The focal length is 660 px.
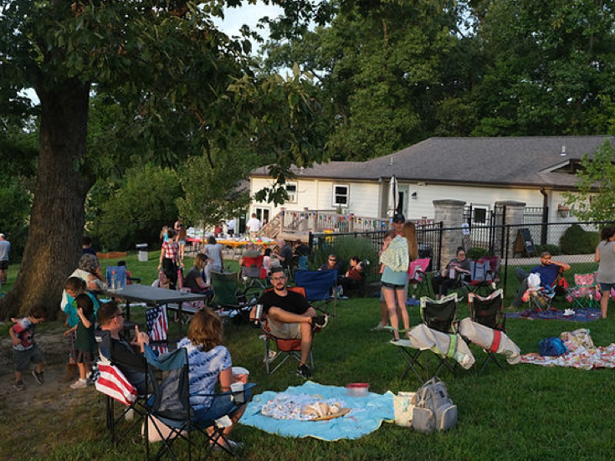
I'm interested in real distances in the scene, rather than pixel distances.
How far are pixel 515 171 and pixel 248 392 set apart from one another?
24516 millimetres

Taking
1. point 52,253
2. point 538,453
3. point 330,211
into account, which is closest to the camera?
point 538,453

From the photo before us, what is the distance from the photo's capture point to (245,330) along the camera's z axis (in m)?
10.7

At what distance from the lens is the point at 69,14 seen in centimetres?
946

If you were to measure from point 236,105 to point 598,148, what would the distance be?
2019 cm

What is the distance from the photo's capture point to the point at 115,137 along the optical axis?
877cm

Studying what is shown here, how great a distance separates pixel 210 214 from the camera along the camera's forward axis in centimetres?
2953

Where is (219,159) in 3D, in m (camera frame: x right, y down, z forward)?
(-3.81, -3.09, 28.80)

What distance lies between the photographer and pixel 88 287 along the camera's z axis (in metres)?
9.08

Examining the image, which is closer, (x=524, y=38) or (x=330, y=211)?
(x=330, y=211)

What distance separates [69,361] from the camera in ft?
27.6

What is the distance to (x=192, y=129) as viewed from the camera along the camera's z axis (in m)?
9.21

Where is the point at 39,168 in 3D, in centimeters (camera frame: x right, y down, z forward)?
(-474, -110, 1190)

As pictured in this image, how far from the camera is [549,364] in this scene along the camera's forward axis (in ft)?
25.9

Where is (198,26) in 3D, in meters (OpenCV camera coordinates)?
(-1.73, -3.25, 10.52)

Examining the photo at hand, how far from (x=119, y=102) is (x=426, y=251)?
28.4 feet

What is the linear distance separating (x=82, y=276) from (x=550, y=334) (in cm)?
687

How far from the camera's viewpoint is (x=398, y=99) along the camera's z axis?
142ft

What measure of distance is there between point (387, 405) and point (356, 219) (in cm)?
2036

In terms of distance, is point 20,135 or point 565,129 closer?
point 20,135

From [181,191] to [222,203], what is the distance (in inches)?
357

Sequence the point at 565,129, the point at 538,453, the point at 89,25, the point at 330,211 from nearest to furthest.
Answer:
the point at 538,453, the point at 89,25, the point at 330,211, the point at 565,129

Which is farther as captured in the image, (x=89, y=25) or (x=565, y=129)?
(x=565, y=129)
